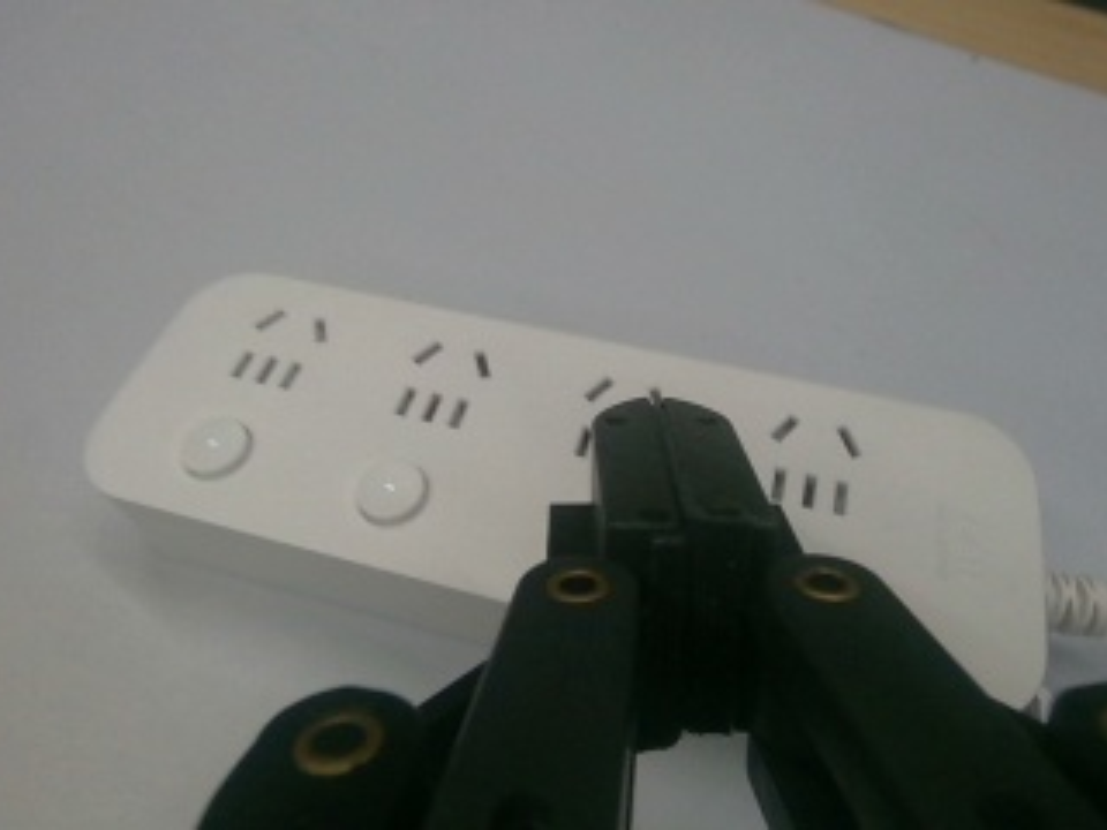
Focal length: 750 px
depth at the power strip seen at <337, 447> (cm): 16.4
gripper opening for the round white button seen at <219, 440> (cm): 1.4
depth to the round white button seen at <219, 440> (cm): 16.3
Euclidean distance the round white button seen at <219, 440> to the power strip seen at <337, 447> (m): 0.026
